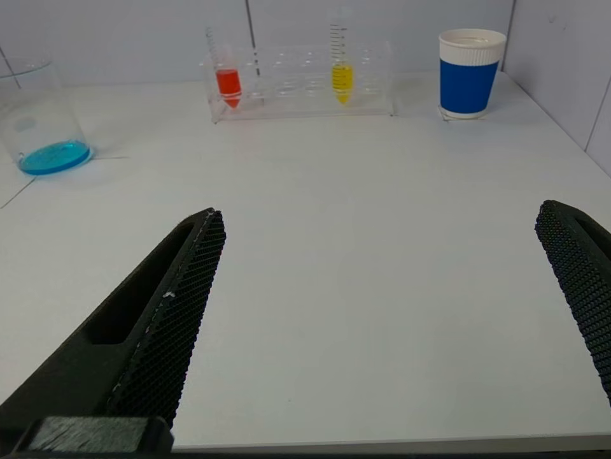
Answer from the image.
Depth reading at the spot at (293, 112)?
555 millimeters.
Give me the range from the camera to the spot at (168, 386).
88 millimeters.
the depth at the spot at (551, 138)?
447 millimeters.
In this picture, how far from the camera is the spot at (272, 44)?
662 millimeters.
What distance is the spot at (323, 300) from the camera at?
288 millimeters.
